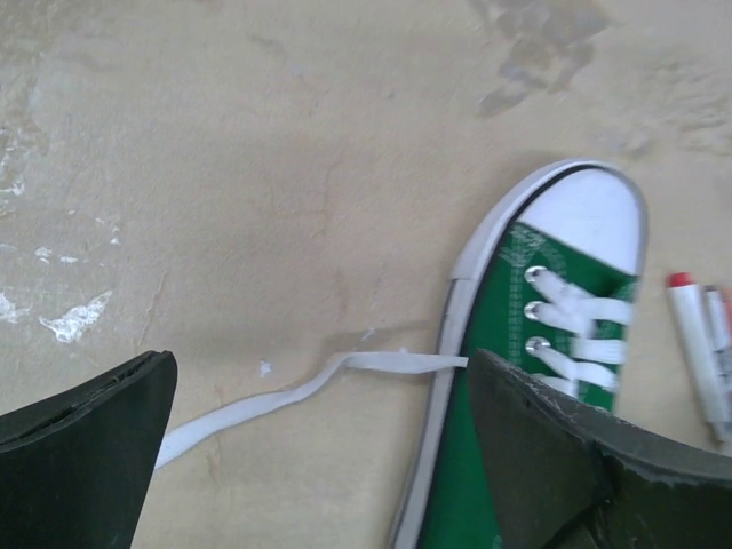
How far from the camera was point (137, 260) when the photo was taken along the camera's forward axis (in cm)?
22.0

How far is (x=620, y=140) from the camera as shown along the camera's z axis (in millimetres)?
305

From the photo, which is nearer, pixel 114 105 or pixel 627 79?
pixel 114 105

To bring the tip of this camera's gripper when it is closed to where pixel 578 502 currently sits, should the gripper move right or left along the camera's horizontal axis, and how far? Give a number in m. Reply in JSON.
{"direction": "right", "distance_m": 0.049}

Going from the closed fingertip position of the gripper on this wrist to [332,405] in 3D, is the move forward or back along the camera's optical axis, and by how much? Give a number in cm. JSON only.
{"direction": "forward", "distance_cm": 9.4}

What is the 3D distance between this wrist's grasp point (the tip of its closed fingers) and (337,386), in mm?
100

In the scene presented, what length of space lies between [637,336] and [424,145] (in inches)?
6.74

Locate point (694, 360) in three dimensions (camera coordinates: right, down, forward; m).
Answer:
(0.198, 0.052, 0.302)

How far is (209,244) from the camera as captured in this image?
0.754 feet

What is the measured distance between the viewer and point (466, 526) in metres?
0.215

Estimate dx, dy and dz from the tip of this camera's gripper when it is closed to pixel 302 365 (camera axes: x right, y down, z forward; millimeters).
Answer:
(-17, 18, 91)

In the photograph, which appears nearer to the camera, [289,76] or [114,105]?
[114,105]

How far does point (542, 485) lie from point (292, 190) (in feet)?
0.604

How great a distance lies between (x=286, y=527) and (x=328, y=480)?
0.029 metres

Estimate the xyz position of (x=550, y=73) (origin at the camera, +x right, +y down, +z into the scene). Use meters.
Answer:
(0.108, -0.118, 0.294)

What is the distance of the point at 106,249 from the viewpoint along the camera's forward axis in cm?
21.6

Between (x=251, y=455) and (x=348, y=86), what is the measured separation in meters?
0.191

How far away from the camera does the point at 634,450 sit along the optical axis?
0.077 meters

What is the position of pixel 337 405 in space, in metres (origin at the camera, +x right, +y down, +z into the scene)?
(-0.014, 0.065, 0.242)

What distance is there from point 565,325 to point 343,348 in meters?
0.104

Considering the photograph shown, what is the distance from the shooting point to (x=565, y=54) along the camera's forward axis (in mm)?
298

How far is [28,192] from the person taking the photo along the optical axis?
0.209 meters

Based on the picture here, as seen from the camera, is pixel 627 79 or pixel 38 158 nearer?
pixel 38 158

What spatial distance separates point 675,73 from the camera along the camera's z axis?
32.2 centimetres

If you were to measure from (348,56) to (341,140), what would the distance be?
0.149ft

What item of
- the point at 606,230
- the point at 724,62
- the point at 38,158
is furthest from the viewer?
the point at 724,62

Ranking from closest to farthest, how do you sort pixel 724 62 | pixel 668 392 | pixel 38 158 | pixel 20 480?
pixel 20 480, pixel 38 158, pixel 668 392, pixel 724 62
